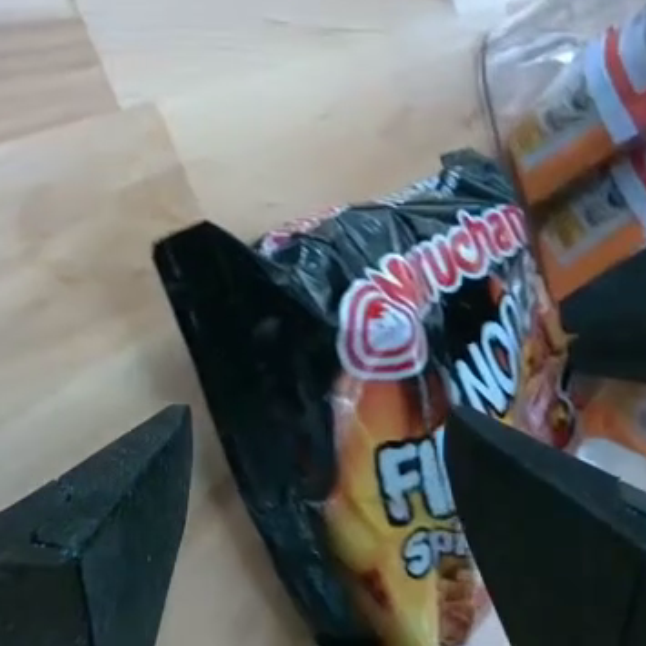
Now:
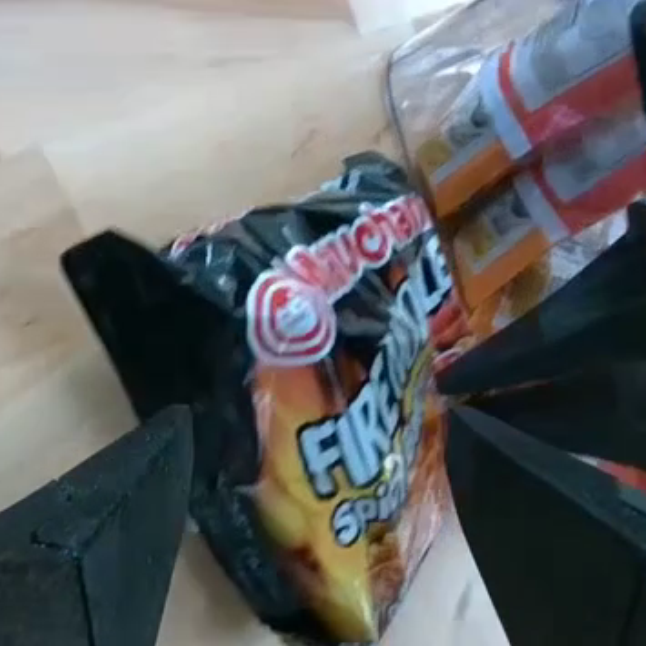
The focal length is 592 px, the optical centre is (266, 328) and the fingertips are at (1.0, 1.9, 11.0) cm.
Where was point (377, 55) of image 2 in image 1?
[472, 35]
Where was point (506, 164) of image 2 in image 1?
[607, 149]
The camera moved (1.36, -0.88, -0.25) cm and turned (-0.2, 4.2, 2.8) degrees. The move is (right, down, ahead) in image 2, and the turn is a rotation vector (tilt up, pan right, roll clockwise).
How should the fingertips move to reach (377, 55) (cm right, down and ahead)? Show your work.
Same point in image 1: (472, 35)
Lens distortion: small
Corrected for the turn = (472, 35) rotated by (0.2, -4.2, -2.8) degrees = (411, 30)
Disparity in x = 411 - 377 = 34 px
Pixels from centre = 411 - 266 = 145 px
Depth = (focal length * move right - pixels from centre * move ahead) / disparity = (592 * 1.36 - 145 * (-0.25)) / 34 = (805.12 - (-36.25)) / 34 = 841.37 / 34 = 24.7 cm
Right of the camera = (x - centre x) * depth / focal length = (377 - 266) * 24.7 / 592 = 4.6 cm
Down from the camera = (y - centre y) * depth / focal length = (55 - 328) * 24.7 / 592 = -11.4 cm
From the fingertips = (right, down, depth) - fingertips = (4.6, -11.4, 24.7) - (1.0, 1.9, 11.0) = (3.6, -13.3, 13.7) cm
Between the fingers? no
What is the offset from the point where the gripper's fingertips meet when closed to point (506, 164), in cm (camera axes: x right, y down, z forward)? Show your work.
Same point in image 1: (607, 149)
Lens distortion: small
Corrected for the turn = (607, 149) rotated by (0.2, -4.2, -2.8) degrees = (543, 139)
Disparity in x = 543 - 506 = 37 px
Pixels from centre = 543 - 266 = 277 px
Depth = (focal length * move right - pixels from centre * move ahead) / disparity = (592 * 1.36 - 277 * (-0.25)) / 37 = (805.12 - (-69.25)) / 37 = 874.37 / 37 = 23.6 cm
Right of the camera = (x - centre x) * depth / focal length = (506 - 266) * 23.6 / 592 = 9.6 cm
Down from the camera = (y - centre y) * depth / focal length = (164 - 328) * 23.6 / 592 = -6.5 cm
From the fingertips = (right, down, depth) - fingertips = (9.6, -6.5, 23.6) - (1.0, 1.9, 11.0) = (8.6, -8.4, 12.6) cm
Between the fingers? no
